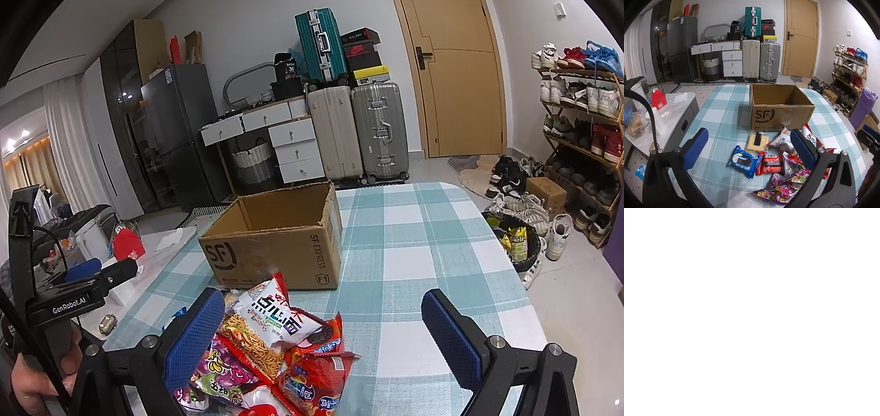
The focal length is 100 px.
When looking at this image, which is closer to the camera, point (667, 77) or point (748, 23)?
point (748, 23)

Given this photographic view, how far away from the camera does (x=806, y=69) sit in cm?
250.5

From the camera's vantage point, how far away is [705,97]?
1632mm

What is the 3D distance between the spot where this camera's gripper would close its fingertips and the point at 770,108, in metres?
0.190

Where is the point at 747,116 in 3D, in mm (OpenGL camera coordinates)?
(-8, -71, -453)

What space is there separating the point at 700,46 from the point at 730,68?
34.11 inches

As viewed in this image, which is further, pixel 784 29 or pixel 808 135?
pixel 784 29

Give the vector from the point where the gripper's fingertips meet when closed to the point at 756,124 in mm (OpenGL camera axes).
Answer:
(25, -52, -218)

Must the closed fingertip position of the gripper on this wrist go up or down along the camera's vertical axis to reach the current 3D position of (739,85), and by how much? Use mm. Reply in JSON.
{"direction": "up", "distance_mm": 152}

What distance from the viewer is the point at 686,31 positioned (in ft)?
4.616

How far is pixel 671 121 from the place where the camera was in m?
0.506

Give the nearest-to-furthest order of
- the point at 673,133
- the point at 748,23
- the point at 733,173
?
the point at 733,173, the point at 673,133, the point at 748,23

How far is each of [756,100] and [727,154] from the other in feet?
1.018

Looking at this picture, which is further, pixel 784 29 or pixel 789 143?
pixel 784 29

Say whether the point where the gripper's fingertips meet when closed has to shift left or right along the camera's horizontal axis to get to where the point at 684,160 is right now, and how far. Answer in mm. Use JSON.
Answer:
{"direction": "left", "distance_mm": 49}

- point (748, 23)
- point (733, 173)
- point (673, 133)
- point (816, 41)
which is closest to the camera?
point (733, 173)

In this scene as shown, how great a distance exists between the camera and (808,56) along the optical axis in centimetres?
230.1

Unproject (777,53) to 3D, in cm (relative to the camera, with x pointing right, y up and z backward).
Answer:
(56.8, 97.0, -180.6)

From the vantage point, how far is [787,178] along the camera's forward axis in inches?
7.11

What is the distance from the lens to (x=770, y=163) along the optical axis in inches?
9.09

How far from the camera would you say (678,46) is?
5.252 ft

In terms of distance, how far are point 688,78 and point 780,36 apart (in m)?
2.515

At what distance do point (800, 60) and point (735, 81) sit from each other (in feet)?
6.315

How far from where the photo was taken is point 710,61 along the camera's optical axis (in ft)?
6.352

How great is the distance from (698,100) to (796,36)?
2.793 m

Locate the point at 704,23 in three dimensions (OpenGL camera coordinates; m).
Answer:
(-1.131, 1.944, -1.717)

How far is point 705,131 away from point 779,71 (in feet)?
9.210
